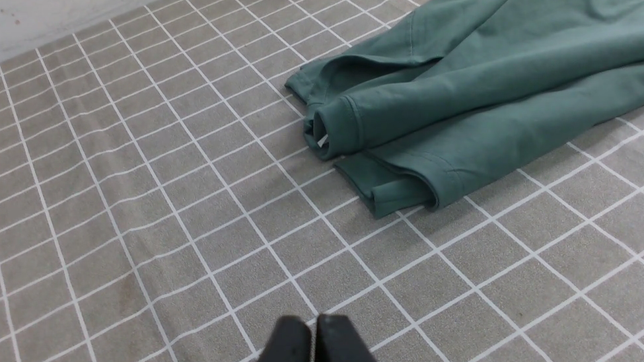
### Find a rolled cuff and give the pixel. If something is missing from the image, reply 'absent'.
(333, 125)

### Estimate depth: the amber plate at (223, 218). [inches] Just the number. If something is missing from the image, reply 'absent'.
absent

